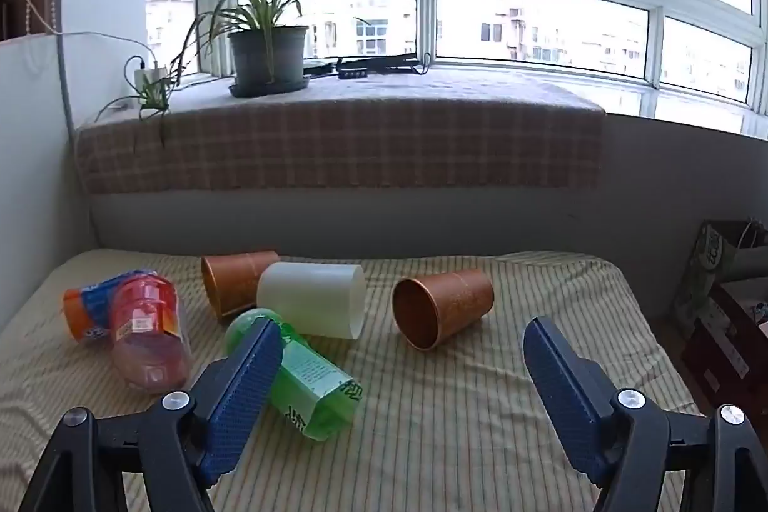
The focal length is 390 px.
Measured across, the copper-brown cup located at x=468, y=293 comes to 2 inches.
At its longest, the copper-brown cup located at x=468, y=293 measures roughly 4 inches.
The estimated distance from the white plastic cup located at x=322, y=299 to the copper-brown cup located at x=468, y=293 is 5 inches.
